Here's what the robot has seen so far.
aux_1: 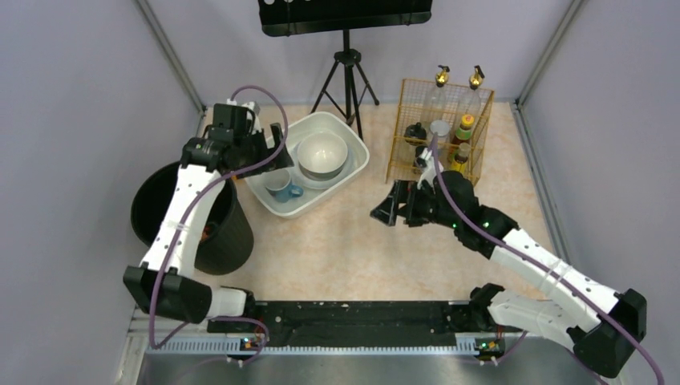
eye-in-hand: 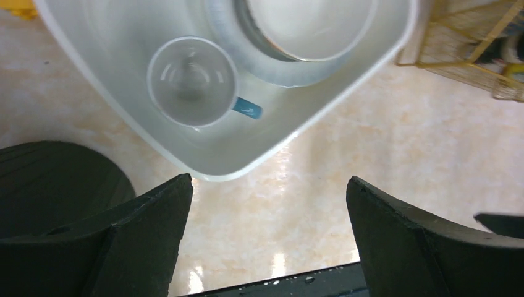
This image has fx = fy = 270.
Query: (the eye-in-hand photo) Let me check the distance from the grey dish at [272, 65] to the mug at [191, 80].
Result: 10.3cm
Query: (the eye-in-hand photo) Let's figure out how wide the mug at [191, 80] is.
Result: 8.0cm
